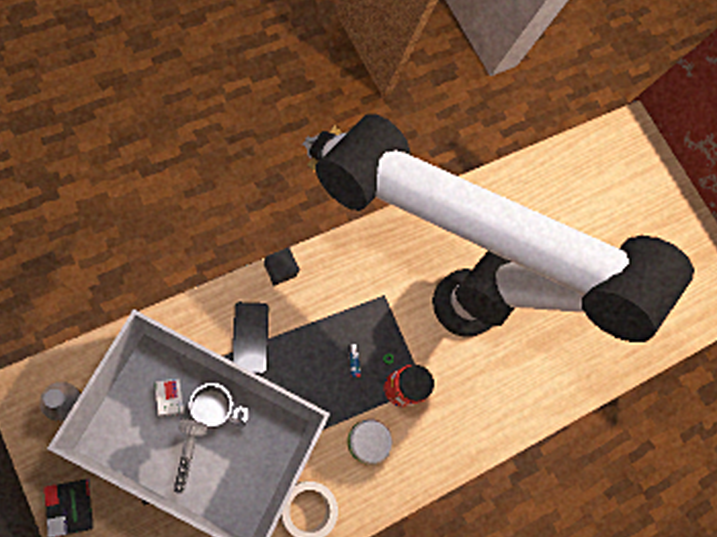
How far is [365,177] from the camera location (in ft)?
3.300

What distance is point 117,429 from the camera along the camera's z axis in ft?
3.706

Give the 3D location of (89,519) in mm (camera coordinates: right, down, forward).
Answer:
(-476, 442, 1053)

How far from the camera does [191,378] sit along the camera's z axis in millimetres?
1189

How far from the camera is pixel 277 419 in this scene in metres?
1.206

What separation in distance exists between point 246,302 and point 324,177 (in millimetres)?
341

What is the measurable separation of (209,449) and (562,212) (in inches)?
37.29

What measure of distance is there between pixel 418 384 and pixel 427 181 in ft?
1.307

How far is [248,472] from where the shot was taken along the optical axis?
1.163 meters

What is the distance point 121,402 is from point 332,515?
17.61 inches

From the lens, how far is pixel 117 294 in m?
1.796

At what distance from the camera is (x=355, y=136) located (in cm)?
102.7

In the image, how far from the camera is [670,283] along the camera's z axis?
932 mm

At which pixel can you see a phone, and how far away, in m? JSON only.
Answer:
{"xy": [250, 337], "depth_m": 1.236}

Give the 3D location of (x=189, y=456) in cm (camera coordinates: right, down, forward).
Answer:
(-29.2, 32.2, 104.8)

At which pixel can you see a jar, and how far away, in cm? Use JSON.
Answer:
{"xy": [408, 386], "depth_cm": 118.3}
